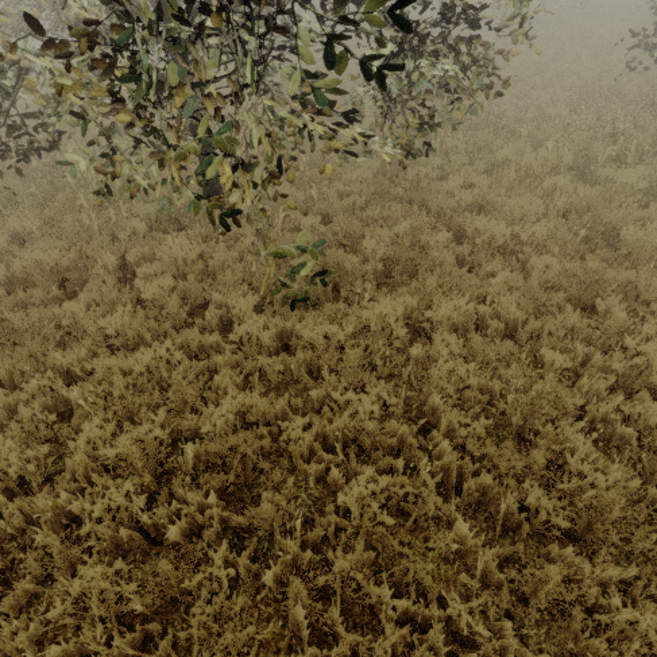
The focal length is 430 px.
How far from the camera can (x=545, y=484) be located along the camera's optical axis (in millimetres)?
3942

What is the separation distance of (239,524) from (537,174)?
9.56 metres

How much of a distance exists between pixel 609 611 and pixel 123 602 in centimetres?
364

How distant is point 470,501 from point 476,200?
21.1 feet

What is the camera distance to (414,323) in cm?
588

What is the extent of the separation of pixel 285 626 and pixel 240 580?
0.51 meters

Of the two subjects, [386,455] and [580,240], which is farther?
[580,240]

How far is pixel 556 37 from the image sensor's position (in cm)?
2467

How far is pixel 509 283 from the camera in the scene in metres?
6.50

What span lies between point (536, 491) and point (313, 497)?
6.27 ft

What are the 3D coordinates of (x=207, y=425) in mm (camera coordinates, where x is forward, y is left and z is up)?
(4088, 1202, -963)

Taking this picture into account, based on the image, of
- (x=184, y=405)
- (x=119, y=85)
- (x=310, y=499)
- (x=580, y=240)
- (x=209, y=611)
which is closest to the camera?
(x=209, y=611)

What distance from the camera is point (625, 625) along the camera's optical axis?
9.64ft

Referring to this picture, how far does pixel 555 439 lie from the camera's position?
423cm

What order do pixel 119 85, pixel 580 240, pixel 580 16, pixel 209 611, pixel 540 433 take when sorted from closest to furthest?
pixel 209 611 → pixel 119 85 → pixel 540 433 → pixel 580 240 → pixel 580 16

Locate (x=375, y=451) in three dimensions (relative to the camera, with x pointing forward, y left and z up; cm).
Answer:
(444, -48, -129)

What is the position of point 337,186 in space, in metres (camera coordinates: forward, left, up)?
(9.46, -0.15, 2.94)

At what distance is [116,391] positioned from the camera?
13.9ft

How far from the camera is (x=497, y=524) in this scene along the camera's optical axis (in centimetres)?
383

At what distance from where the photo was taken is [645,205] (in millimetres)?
8893

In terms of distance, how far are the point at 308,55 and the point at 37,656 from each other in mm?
4711

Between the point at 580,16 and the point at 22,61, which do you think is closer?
the point at 22,61

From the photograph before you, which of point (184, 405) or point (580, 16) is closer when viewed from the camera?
point (184, 405)
